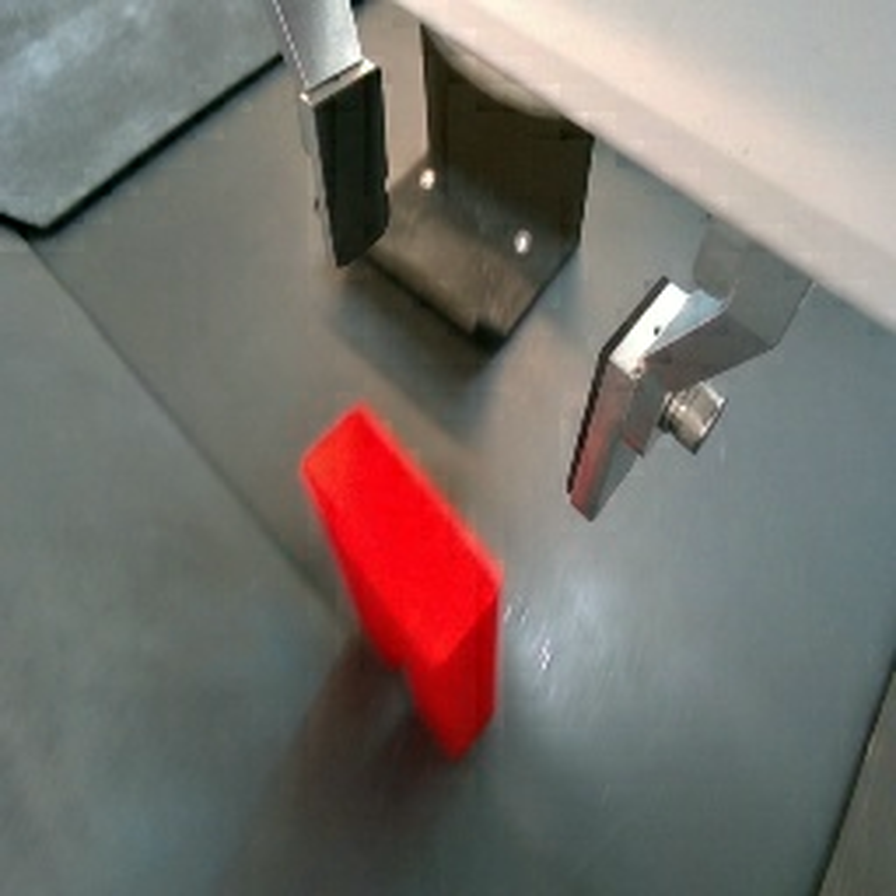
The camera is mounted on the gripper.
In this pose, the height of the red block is 10.3 cm.
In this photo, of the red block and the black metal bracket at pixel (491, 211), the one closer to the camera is the red block.
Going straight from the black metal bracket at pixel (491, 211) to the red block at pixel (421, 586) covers 24.8 cm.
